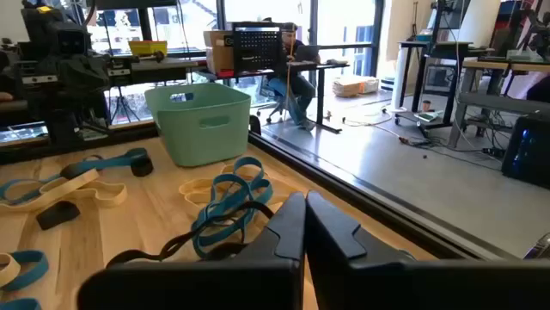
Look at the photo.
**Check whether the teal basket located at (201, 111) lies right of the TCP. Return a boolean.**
False

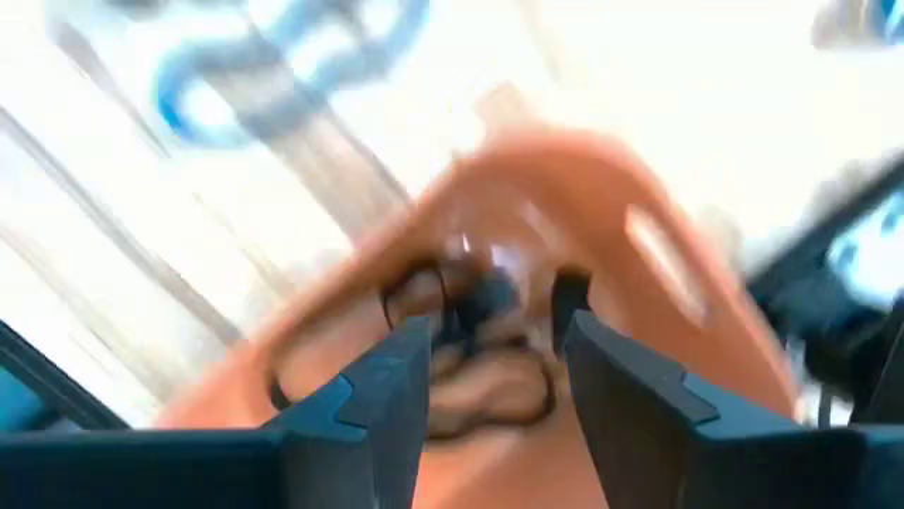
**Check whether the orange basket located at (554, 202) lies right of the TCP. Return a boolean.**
True

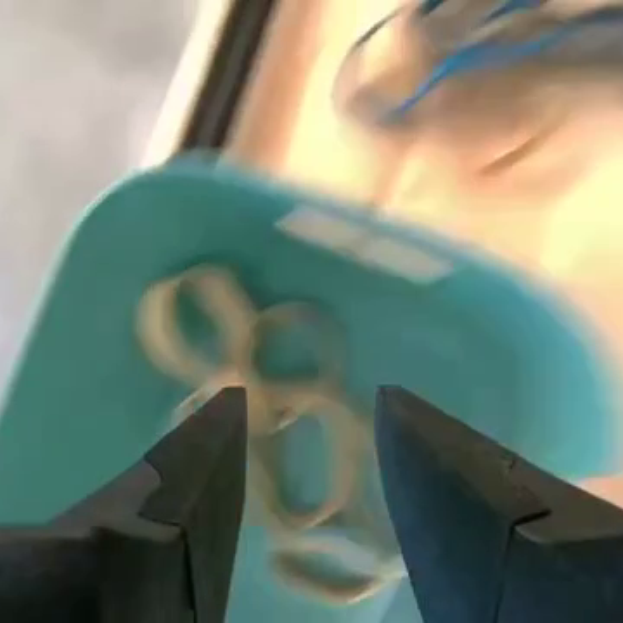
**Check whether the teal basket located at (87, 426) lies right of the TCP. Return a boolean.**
False

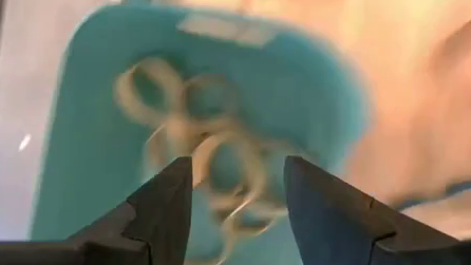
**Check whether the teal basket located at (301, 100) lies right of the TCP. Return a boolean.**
True

